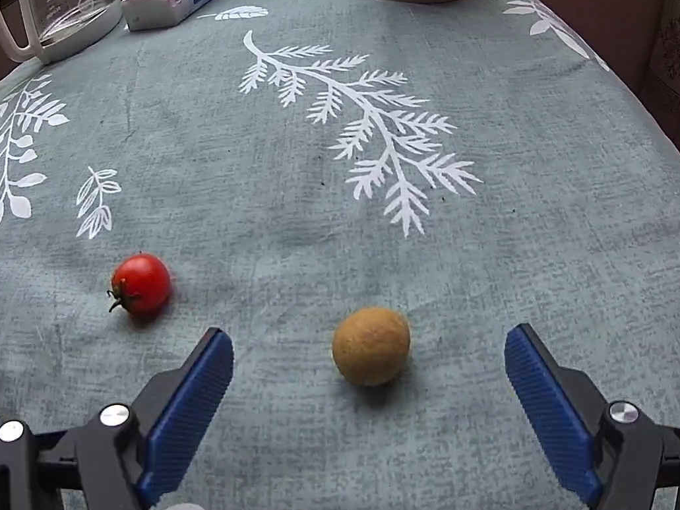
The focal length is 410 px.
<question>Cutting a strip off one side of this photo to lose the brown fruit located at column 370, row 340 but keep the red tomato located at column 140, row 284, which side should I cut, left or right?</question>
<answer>right</answer>
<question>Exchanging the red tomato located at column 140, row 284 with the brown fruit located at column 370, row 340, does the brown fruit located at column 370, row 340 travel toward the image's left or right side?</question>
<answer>left</answer>
